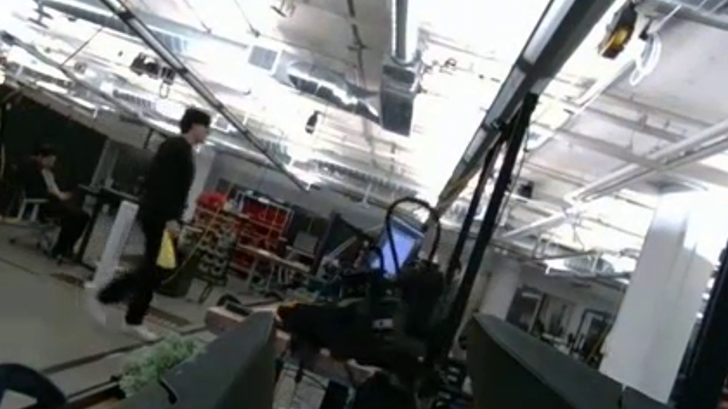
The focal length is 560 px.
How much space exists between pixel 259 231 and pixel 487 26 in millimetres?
2587

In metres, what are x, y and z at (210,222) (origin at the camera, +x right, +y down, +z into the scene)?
(-1.381, 0.166, 4.964)

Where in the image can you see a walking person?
(158,212)

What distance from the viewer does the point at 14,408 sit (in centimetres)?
57.9

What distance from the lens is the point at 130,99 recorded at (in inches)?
197.17

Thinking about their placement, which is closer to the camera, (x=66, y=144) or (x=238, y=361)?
(x=238, y=361)

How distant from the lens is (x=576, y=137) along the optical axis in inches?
154.96

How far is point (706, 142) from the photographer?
3.291 m

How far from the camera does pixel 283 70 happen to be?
4.707m

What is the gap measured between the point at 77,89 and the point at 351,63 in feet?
8.080

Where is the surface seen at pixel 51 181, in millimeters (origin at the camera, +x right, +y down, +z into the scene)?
(-2691, -202, 4676)

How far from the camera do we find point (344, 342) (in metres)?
0.626

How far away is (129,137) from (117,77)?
542 millimetres

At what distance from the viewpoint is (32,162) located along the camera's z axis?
183.46 inches

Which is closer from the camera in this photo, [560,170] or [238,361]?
[238,361]

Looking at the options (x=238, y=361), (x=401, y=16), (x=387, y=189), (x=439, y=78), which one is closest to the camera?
(x=238, y=361)

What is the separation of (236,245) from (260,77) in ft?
4.872

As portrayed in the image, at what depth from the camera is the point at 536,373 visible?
0.261 ft
